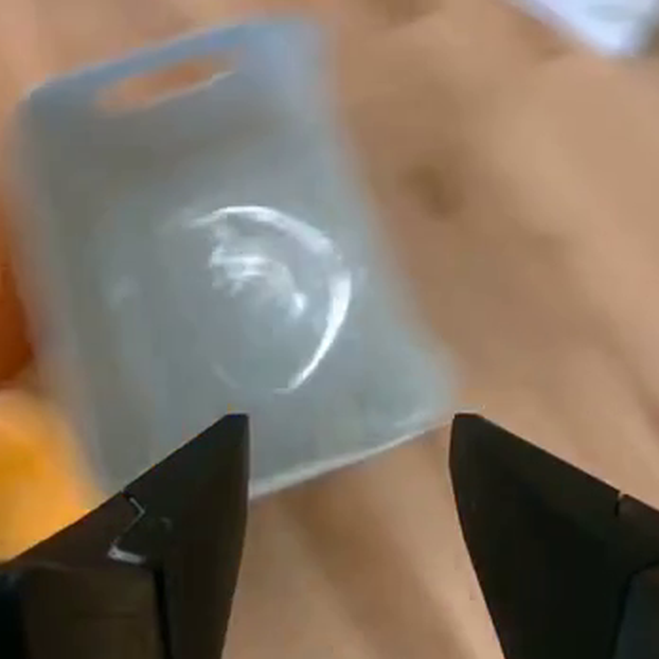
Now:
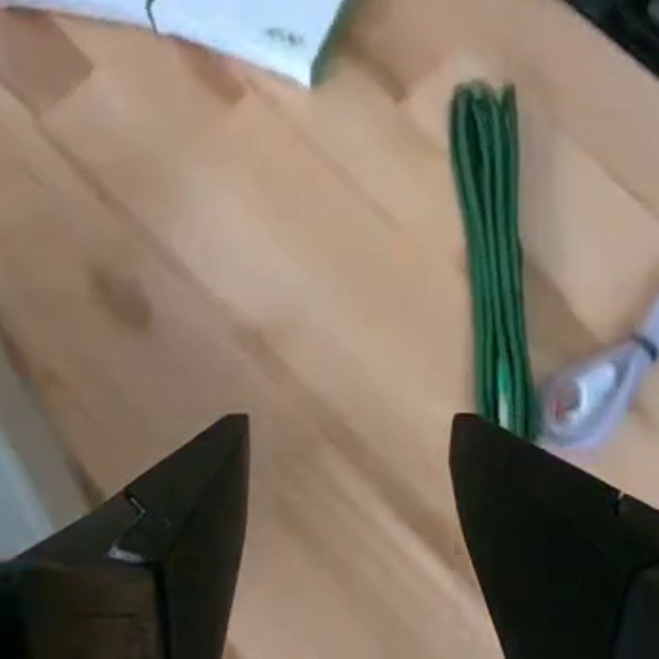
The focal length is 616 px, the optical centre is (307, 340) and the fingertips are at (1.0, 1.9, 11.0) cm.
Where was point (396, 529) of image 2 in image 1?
[642, 430]
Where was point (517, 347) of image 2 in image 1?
out of view
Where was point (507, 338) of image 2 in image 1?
out of view
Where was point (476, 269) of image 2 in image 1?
out of view
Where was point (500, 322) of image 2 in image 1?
out of view
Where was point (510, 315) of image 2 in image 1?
out of view
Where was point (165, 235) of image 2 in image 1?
[482, 148]
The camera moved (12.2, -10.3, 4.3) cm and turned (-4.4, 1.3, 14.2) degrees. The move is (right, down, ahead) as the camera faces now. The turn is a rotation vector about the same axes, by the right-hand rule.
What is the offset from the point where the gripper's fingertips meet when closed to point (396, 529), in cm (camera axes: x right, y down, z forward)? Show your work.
In image 1: (642, 430)
Lens distortion: small
Without the rotation = (642, 430) rotated by (4.4, -1.3, -14.2) degrees = (629, 300)
Parallax in x = 629 - 396 = 233 px
Pixels from centre = 629 - 307 = 322 px
Depth = (focal length * move right - pixels from centre * move ahead) / parallax = (616 * 12.2 - 322 * 4.3) / 233 = (7515.2 - 1384.6) / 233 = 6130.6 / 233 = 26.3 cm
Right of the camera = (x - centre x) * depth / focal length = (396 - 307) * 26.3 / 616 = 3.8 cm
Down from the camera = (y - centre y) * depth / focal length = (529 - 340) * 26.3 / 616 = 8.1 cm
Offset = (right, down, depth) - fingertips = (3.8, 8.1, 26.3) - (1.0, 1.9, 11.0) = (2.8, 6.2, 15.3) cm
Between the fingers? no
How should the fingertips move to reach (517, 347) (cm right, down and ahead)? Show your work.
In image 1: out of view, so can't triangulate
Depth ~ 25.8 cm
Right of the camera = (x - centre x) * depth / focal length = (517 - 307) * 25.8 / 616 = 8.8 cm
Down from the camera = (y - centre y) * depth / focal length = (347 - 340) * 25.8 / 616 = 0.3 cm
Offset = (right, down, depth) - fingertips = (8.8, 0.3, 25.8) - (1.0, 1.9, 11.0) = (7.8, -1.6, 14.8) cm
Between the fingers? no
